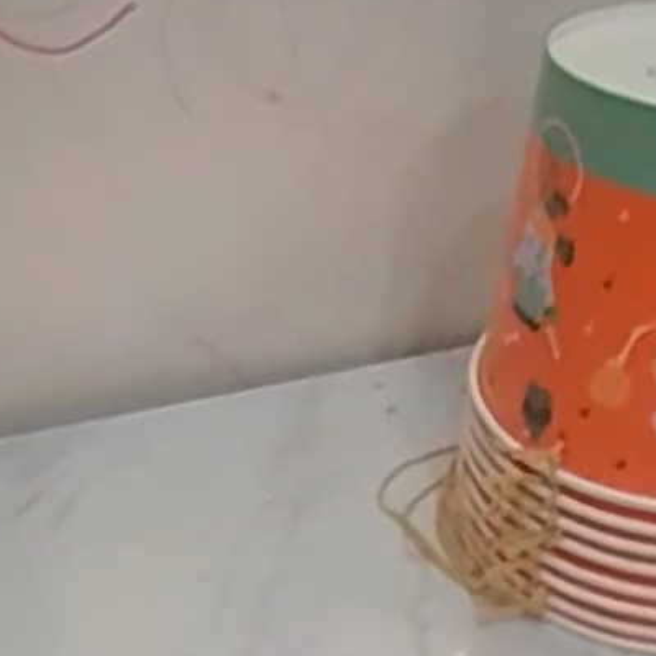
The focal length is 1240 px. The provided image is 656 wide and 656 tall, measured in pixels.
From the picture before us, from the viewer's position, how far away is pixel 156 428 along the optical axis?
58.2cm

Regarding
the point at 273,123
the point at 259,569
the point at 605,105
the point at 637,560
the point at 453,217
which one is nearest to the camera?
the point at 605,105

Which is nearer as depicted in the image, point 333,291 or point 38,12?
point 38,12

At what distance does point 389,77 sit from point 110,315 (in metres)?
0.171

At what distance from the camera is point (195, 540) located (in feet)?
1.665

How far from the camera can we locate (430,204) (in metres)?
0.619

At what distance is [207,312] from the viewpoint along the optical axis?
0.600 metres

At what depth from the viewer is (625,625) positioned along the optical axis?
45.4cm

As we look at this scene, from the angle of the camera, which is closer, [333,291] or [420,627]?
[420,627]

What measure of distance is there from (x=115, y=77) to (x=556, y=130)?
7.86 inches

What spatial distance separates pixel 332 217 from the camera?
1.971ft

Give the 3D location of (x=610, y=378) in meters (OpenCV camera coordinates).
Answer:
(0.095, 0.017, 0.417)

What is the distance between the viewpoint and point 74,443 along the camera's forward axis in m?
0.572

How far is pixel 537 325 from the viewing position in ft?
1.423

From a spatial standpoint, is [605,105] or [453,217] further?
[453,217]

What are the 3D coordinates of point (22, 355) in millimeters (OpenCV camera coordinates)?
(-147, 13, 604)

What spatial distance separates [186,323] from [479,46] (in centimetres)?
18.9

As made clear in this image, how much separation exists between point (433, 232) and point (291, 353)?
94 mm

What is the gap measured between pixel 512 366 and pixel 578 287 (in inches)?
1.77

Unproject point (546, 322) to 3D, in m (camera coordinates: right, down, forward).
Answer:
(0.076, -0.002, 0.429)

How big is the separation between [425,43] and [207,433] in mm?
204

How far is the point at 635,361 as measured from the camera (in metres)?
0.411

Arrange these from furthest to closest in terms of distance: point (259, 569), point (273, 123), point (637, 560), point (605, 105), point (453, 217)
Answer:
point (453, 217)
point (273, 123)
point (259, 569)
point (637, 560)
point (605, 105)
